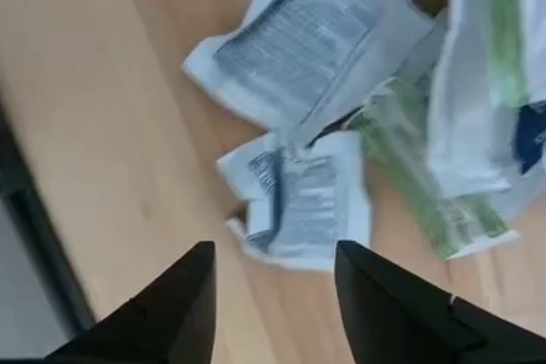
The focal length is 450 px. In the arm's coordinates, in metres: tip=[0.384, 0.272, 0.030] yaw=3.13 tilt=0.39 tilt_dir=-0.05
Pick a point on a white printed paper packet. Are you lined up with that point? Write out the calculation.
White printed paper packet: at (298, 184)
Going straight down, the gripper lands at: (313, 220)
Gap right in the image ≈ -0.005 m
Gap up in the image ≈ 0.012 m
Image right, in the arm's axes = (cos(yaw), sin(yaw)) = (cos(3.13), sin(3.13)) = (-1.000, 0.012)
Image up, in the arm's axes = (-sin(yaw), cos(yaw)) = (-0.012, -1.000)
Move = gap right × image right + gap up × image up = -0.005 × (-1.000, 0.012) + 0.012 × (-0.012, -1.000) = (0.005, -0.012) m
Goal = tip + move = (0.384, 0.272) + (0.005, -0.012) = (0.389, 0.260) m
Distance to move = √(0.005² + (-0.012)²) = 0.013 m
Lined up (within 0.02 m)? 0.013 < 0.02, so yes
